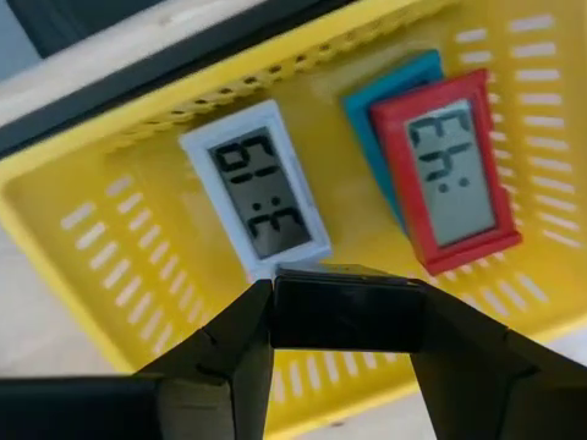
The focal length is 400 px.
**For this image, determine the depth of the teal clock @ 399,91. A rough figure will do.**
Approx. 13 cm

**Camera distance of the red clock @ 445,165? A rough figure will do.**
Approx. 13 cm

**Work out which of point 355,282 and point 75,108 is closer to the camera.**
Point 355,282

